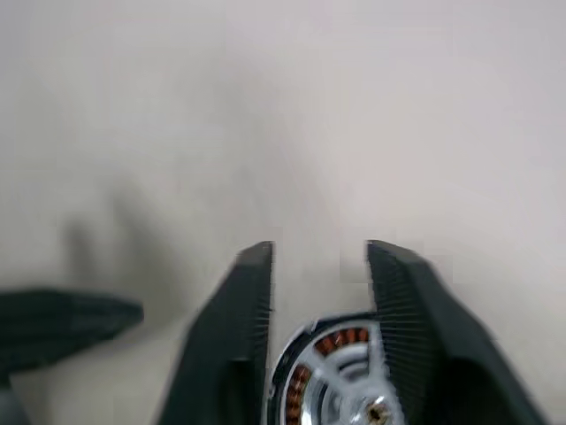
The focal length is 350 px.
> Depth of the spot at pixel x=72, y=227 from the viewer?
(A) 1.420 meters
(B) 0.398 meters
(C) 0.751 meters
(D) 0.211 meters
D
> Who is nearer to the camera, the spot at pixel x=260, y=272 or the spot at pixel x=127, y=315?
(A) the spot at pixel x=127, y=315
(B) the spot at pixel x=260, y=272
B
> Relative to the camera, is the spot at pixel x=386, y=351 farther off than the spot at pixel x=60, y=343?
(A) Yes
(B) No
B
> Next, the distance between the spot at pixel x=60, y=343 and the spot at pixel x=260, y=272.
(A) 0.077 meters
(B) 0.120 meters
B
